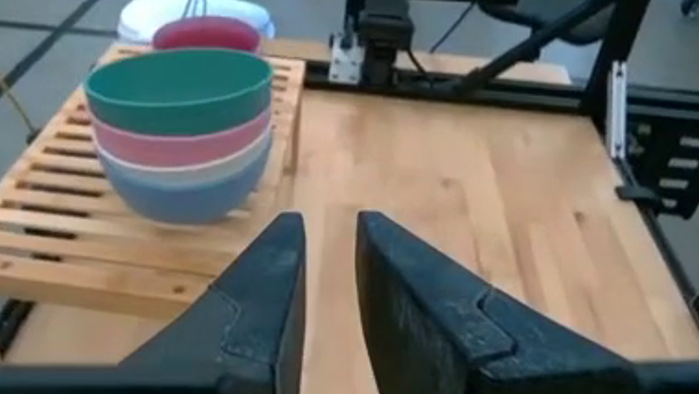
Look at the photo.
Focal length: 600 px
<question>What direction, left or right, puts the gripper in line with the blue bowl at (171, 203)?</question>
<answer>Left</answer>
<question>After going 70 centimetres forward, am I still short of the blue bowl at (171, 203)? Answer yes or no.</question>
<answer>No</answer>
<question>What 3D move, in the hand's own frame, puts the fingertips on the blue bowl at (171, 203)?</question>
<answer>Left 9.7 centimetres / down 15.0 centimetres / forward 31.2 centimetres</answer>
